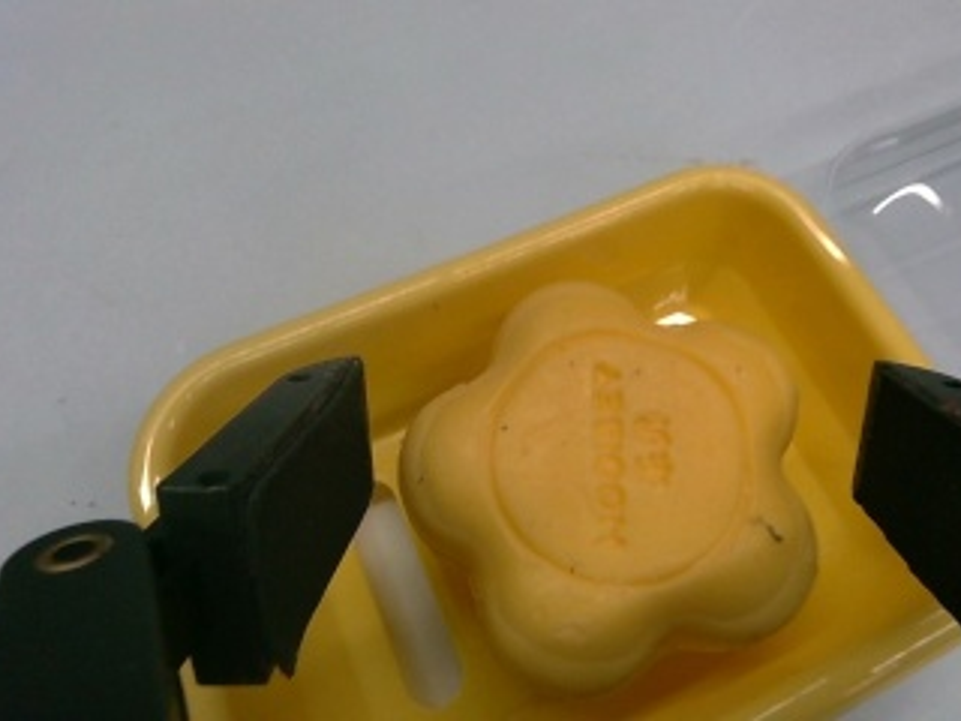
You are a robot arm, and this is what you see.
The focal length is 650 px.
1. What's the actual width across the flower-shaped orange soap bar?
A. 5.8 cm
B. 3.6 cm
A
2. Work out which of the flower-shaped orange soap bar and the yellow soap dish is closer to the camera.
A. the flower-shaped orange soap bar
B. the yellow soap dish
A
